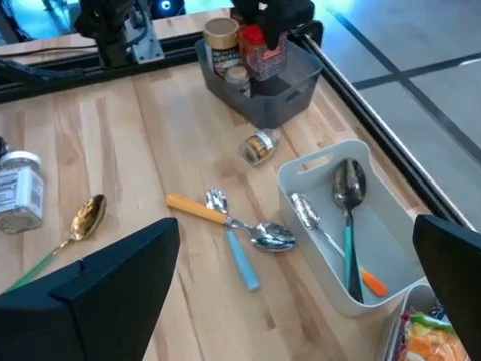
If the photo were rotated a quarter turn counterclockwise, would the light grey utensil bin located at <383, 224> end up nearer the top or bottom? top
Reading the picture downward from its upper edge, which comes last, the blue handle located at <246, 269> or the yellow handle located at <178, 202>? the blue handle
